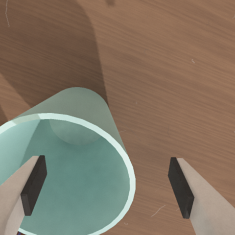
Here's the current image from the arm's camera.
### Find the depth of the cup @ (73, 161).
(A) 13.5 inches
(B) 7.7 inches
(B)

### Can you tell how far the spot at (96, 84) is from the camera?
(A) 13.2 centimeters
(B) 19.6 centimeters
(B)

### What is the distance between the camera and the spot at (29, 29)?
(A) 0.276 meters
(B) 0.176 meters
(B)

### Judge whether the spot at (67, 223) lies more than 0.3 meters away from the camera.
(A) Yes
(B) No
(B)

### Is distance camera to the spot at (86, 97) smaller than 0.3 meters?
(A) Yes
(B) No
(A)

